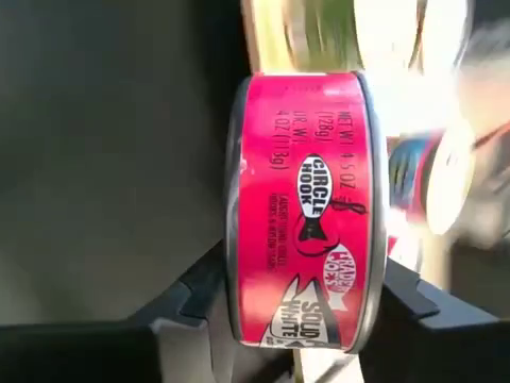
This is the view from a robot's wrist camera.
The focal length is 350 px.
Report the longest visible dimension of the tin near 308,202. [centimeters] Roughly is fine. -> About 6 centimetres
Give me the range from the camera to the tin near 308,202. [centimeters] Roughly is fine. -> About 7 centimetres
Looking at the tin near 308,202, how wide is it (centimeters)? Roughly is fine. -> About 3 centimetres
